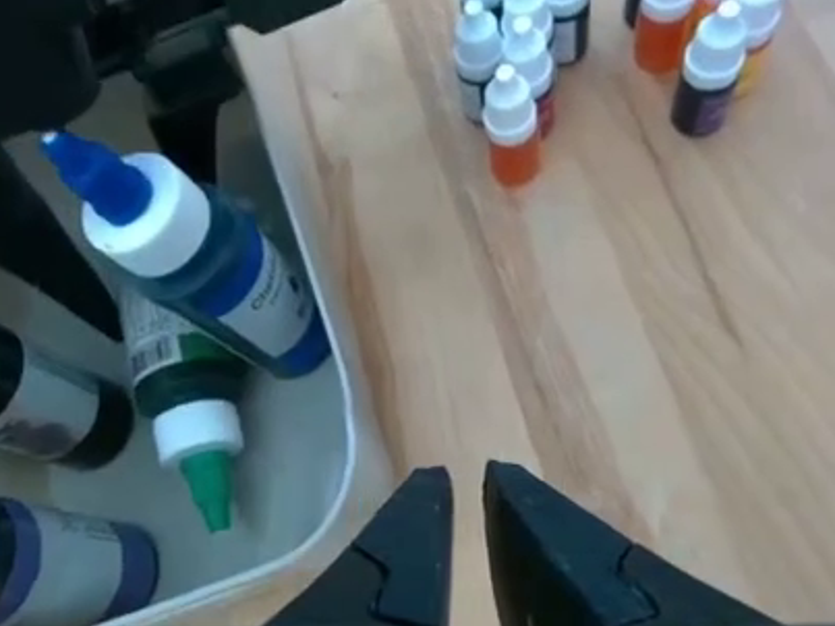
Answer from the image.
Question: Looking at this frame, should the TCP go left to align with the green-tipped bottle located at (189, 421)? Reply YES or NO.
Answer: YES

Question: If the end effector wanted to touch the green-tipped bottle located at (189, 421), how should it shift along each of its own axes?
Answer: 7.6 cm to the left, 3.4 cm down, 9.6 cm forward

